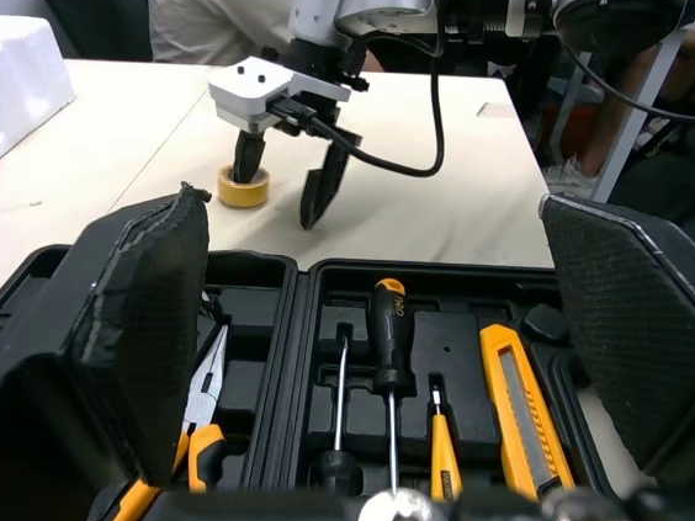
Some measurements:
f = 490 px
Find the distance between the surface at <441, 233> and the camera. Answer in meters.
0.401
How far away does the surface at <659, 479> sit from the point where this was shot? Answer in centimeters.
6.9
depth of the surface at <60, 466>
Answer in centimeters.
6.1
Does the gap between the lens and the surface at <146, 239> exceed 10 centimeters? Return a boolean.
false
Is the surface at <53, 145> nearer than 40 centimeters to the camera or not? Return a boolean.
false
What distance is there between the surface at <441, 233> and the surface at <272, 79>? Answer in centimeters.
18.1
